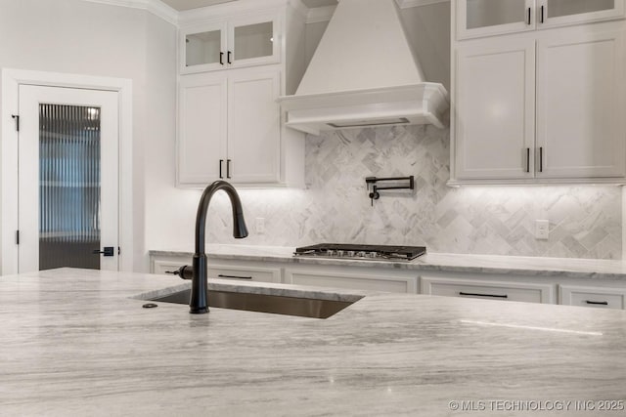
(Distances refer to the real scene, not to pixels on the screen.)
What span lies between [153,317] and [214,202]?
9.43 ft

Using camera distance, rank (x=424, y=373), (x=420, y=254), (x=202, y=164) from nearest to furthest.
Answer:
1. (x=424, y=373)
2. (x=420, y=254)
3. (x=202, y=164)

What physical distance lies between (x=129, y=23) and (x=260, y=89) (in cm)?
108

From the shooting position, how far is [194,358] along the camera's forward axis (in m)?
0.95

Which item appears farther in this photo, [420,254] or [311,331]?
[420,254]

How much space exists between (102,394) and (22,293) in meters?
1.07

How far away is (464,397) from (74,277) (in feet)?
5.62

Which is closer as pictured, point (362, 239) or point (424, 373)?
point (424, 373)

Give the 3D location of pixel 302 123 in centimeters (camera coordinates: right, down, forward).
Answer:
(-7, -57, 322)

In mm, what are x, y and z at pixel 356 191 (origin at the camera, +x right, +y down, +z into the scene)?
(330, -126, 3625)

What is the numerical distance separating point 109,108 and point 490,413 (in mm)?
3470

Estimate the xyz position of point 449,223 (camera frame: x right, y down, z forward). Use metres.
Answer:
(0.96, 0.10, 3.37)

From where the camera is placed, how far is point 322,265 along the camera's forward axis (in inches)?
119

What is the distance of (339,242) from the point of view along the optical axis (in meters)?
3.66

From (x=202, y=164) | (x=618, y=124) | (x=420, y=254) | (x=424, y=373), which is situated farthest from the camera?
(x=202, y=164)

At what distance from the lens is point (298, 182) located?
3.67m

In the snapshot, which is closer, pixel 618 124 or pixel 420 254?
pixel 618 124

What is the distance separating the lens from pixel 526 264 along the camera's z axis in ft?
9.18

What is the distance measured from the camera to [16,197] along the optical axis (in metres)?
3.28

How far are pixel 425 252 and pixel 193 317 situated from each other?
2.30 metres

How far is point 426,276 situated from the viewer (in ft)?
9.14

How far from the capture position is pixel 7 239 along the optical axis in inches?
128

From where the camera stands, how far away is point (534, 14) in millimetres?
2797
